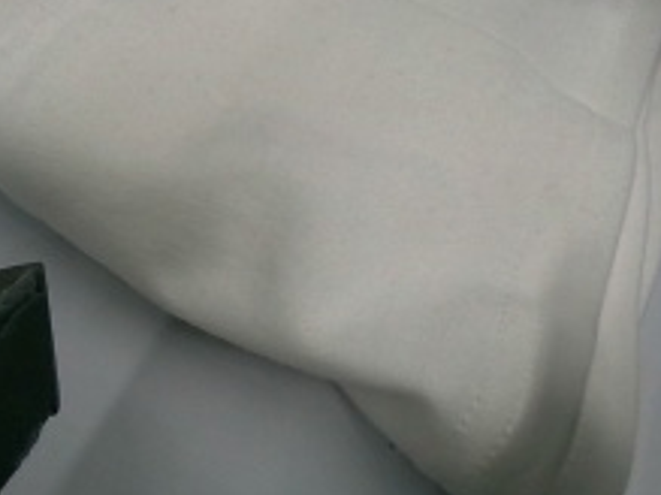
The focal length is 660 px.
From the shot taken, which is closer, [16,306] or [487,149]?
[16,306]

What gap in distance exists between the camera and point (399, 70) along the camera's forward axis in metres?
0.131

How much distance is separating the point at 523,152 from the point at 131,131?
0.243 ft

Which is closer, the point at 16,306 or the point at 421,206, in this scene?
the point at 16,306

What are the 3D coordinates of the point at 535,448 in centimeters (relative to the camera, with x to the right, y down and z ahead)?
(3.1, 3.1, 10.1)

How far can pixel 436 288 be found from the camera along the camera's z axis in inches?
4.34

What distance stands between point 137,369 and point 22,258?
32mm

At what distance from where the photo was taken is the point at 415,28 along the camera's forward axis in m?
0.138

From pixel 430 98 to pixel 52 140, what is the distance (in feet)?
0.231

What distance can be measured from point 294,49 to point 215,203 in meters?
0.039

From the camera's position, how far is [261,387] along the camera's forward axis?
4.77 inches

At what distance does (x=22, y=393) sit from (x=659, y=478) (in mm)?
114

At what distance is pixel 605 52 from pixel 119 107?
10.7 cm

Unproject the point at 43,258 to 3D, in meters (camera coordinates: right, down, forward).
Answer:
(-0.056, 0.002, 0.125)

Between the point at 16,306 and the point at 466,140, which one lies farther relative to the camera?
the point at 466,140

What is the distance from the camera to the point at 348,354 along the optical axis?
102mm

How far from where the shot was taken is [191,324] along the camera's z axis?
0.407 feet

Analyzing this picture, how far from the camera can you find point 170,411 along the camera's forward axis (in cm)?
11.7

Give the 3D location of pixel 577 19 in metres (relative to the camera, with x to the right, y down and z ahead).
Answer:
(0.056, -0.052, 0.149)

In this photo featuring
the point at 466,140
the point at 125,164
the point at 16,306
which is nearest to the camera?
the point at 16,306

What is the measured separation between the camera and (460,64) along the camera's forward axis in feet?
0.445

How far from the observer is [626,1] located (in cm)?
15.2

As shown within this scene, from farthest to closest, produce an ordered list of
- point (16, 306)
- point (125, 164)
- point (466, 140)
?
1. point (466, 140)
2. point (125, 164)
3. point (16, 306)
